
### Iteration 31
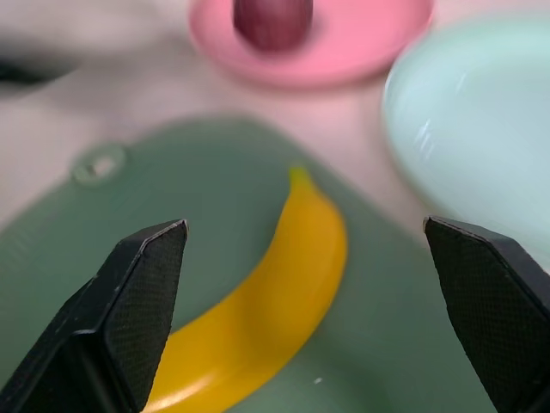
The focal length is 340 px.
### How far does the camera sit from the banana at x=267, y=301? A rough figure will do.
around 6 inches

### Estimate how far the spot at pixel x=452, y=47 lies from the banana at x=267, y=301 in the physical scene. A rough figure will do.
around 9 inches

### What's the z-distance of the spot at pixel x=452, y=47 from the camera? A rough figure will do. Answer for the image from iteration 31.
around 10 inches


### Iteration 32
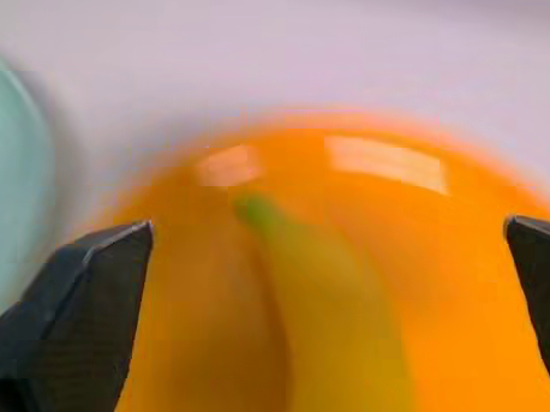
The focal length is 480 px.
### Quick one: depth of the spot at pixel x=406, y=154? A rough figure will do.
around 8 inches

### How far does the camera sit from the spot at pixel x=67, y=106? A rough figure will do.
around 8 inches


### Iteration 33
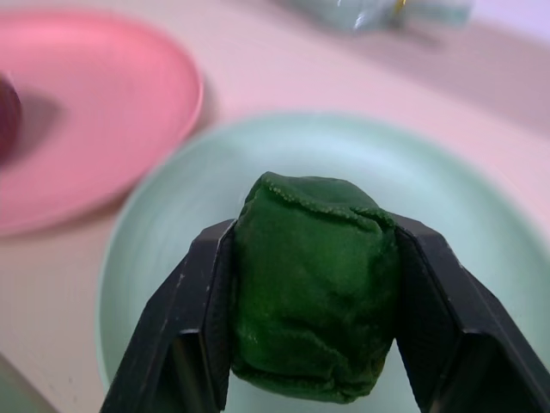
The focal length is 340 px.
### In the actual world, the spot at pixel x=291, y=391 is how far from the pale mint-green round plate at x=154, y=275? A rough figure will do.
around 4 inches

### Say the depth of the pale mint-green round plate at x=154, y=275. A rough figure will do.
around 6 inches

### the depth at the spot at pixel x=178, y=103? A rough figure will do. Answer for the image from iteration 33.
around 9 inches

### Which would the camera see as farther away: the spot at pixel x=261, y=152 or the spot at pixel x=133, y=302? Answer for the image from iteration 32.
the spot at pixel x=261, y=152

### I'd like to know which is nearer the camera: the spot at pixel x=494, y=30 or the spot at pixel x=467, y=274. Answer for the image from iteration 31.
the spot at pixel x=467, y=274

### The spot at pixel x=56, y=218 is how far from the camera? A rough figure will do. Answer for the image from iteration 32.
around 7 inches

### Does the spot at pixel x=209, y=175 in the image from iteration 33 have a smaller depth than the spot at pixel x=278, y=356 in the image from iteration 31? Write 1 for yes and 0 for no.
0

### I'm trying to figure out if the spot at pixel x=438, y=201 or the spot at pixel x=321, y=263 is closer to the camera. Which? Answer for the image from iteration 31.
the spot at pixel x=321, y=263

